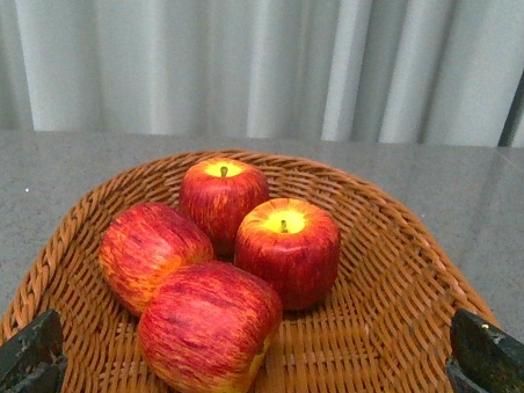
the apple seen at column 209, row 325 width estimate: 6.2 cm
